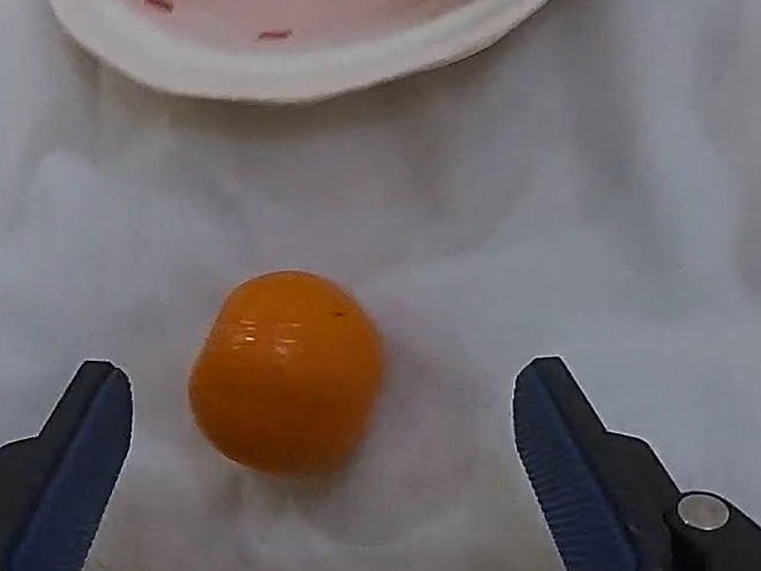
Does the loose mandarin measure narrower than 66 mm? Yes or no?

Yes

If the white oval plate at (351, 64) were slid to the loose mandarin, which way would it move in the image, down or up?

down

